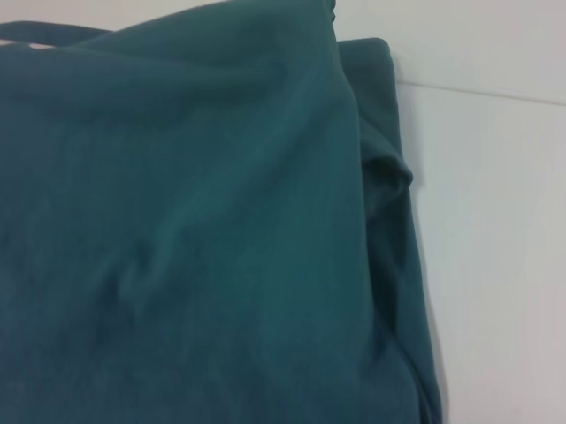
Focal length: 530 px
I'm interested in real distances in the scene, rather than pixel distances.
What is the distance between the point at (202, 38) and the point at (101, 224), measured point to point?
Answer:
0.091 m.
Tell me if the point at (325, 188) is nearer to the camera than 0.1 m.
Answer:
No.
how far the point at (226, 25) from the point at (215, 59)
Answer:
0.016 m.
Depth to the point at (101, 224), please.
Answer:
0.218 m.
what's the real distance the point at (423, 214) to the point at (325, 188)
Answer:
0.063 m.
